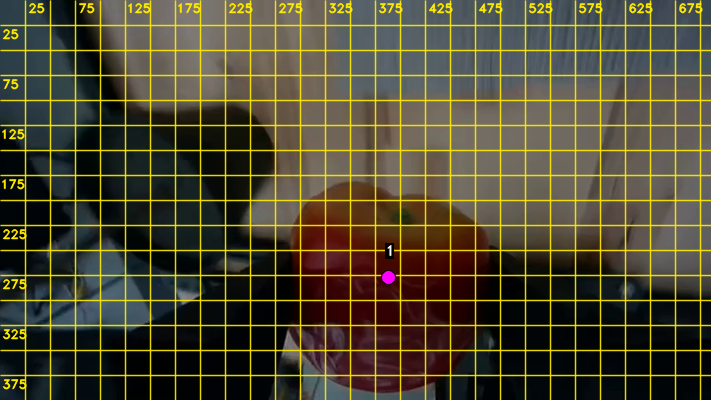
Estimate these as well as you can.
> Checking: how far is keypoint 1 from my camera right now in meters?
~0.08 metres.
